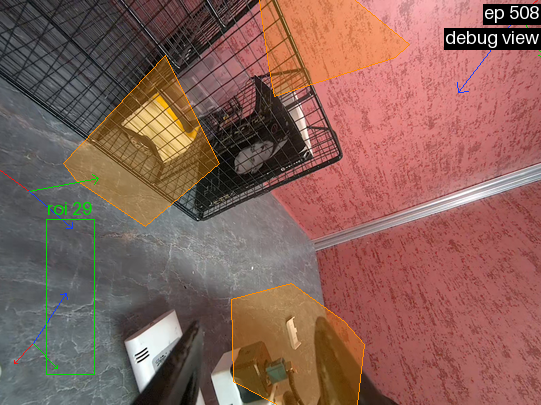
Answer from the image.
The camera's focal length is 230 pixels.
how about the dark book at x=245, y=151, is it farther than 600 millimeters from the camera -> no
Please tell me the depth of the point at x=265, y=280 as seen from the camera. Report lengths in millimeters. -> 518 millimeters
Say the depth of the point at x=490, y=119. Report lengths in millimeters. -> 609 millimeters
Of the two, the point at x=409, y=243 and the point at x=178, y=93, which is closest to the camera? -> the point at x=178, y=93
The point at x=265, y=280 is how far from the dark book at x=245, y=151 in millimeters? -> 283 millimeters
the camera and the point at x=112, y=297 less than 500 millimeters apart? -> yes
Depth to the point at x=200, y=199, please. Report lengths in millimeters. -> 388 millimeters
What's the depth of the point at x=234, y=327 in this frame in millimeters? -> 376 millimeters
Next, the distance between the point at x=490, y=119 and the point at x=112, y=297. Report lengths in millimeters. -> 864 millimeters
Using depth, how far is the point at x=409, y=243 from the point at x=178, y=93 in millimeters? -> 869 millimeters
